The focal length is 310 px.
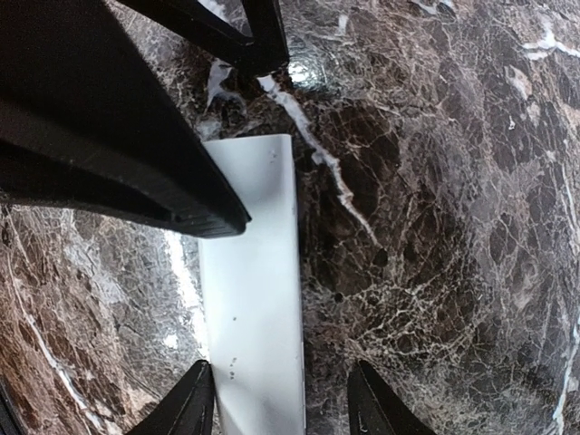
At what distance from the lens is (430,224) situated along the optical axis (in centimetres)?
10.5

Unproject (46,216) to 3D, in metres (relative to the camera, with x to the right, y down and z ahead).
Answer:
(-0.114, -0.001, 0.121)

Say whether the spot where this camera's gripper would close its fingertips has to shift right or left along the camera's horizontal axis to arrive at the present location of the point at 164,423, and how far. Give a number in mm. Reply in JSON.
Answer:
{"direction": "left", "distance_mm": 27}

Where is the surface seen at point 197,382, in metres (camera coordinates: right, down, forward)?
(-0.024, 0.046, 0.077)

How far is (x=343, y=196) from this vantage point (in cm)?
10.8

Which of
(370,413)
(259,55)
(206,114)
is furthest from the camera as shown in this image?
(206,114)

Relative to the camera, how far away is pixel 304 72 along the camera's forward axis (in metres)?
0.109

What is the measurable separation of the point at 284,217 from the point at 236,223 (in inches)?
0.63

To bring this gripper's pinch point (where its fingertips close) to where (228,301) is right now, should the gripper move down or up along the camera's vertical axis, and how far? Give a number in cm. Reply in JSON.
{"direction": "up", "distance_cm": 2.8}

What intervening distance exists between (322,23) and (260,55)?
3.8 cm

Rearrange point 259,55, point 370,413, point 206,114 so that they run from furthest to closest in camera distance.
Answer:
point 206,114
point 259,55
point 370,413

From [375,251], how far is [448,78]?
0.075m

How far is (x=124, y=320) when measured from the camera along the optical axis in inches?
4.61

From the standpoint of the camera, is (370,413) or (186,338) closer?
(370,413)

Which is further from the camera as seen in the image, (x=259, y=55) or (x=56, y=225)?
(x=56, y=225)

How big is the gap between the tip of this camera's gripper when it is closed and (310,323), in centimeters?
2.3

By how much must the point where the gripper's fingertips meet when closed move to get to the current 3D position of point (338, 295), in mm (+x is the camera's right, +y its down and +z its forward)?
(20, -24, 15)

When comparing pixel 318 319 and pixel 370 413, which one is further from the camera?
pixel 318 319

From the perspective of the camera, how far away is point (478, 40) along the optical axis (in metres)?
0.101

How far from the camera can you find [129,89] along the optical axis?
0.032 meters

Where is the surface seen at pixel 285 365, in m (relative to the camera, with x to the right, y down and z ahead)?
(0.001, 0.043, 0.084)

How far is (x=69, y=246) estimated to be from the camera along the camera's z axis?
11.9 centimetres

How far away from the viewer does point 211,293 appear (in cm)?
8.5

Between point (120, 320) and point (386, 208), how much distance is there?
0.117 meters

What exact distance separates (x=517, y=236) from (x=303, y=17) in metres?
0.125

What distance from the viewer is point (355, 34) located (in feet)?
0.349

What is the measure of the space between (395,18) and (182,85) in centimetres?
9.2
